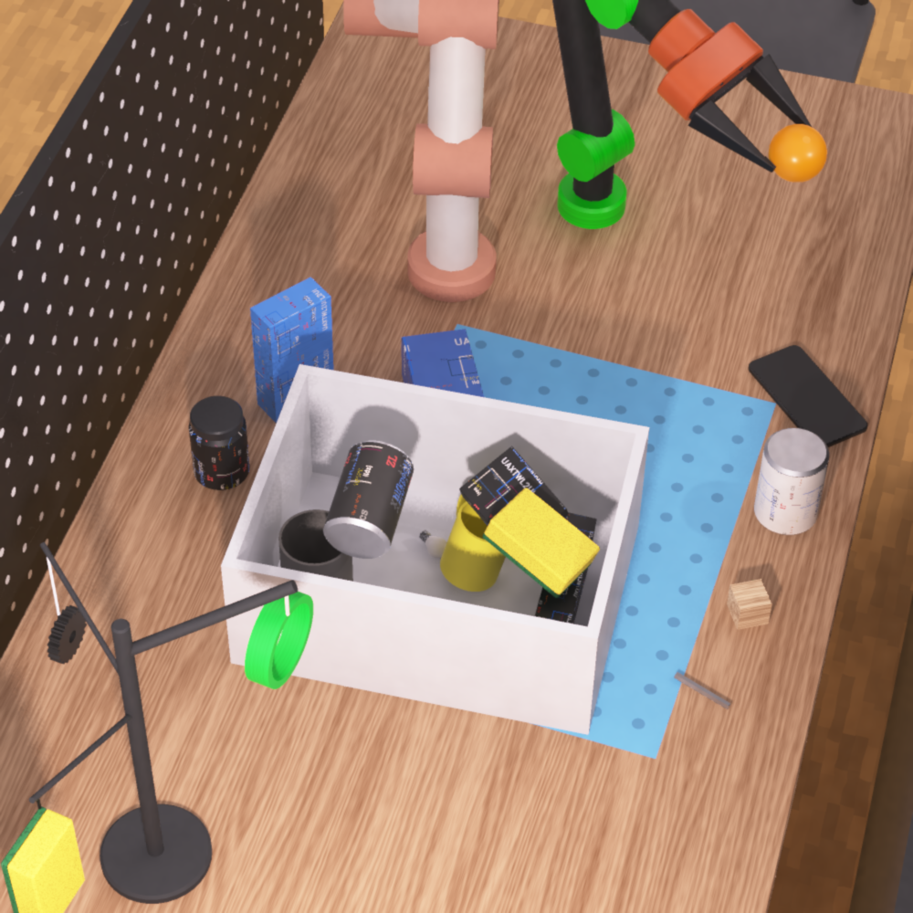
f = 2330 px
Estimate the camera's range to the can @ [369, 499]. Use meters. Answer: ~2.47 m
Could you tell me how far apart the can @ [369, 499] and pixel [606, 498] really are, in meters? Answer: ~0.32 m
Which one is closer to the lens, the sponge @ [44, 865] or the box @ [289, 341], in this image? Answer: the sponge
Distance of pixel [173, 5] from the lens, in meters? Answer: ~2.78 m
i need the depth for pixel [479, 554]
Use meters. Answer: ~2.57 m
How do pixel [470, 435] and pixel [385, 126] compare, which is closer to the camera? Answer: pixel [470, 435]
